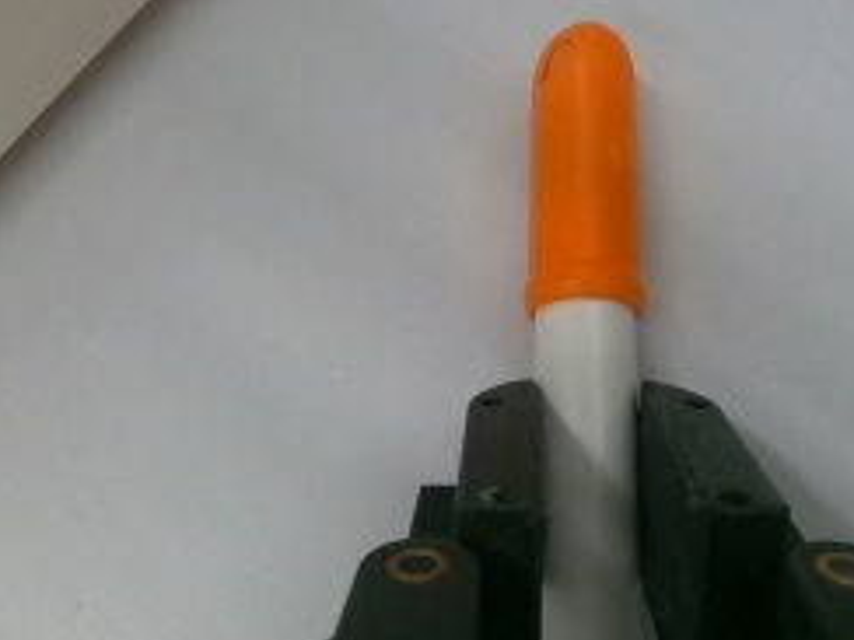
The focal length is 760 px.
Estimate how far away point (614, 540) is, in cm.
8.6
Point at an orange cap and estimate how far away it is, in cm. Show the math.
Location: (582, 267)
Edges: (533, 169), (635, 169)
Apparent span = 635 - 533 = 102 px
Actual span ≈ 1.3 cm
Distance = focal length * actual span / apparent span = 760 * 1.3 / 102 = 9.7 cm
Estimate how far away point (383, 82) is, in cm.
13.2
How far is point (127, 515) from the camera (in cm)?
11.7
